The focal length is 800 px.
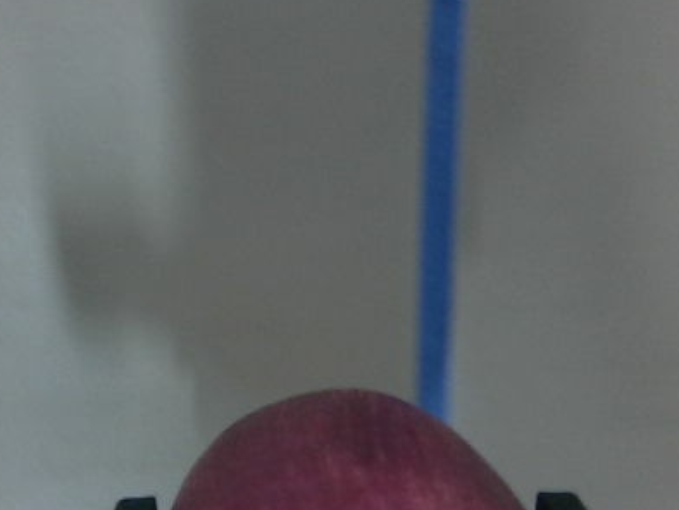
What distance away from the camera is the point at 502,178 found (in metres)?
0.229

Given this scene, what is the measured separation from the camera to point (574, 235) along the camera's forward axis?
237 mm

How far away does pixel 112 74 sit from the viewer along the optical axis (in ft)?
0.663

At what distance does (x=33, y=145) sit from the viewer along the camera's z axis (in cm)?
20.2

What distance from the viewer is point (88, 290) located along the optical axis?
0.213 meters

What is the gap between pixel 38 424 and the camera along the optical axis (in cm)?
21.8

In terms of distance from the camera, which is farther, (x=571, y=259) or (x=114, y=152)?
(x=571, y=259)

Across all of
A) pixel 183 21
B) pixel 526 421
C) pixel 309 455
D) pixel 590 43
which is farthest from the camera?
pixel 526 421

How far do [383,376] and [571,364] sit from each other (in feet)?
0.188

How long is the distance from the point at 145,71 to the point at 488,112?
9.4 centimetres

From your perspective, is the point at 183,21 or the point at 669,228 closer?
the point at 183,21

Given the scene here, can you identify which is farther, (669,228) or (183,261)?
(669,228)

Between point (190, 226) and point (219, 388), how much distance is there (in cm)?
4.7

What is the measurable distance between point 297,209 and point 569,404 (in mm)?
103

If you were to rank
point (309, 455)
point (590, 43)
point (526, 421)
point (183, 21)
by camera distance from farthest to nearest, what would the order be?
point (526, 421) > point (590, 43) > point (183, 21) > point (309, 455)

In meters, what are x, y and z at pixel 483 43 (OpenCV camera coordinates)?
(0.039, -0.057, 0.220)

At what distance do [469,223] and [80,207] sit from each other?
0.354 ft

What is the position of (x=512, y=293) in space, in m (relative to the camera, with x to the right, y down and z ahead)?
(0.050, 0.011, 0.237)

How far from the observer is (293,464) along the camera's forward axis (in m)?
0.133

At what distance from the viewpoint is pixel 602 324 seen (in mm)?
245

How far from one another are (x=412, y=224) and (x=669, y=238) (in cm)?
7.8

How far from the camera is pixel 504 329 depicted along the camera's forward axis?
23.9 centimetres

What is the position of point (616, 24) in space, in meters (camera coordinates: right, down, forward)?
(0.076, -0.064, 0.225)
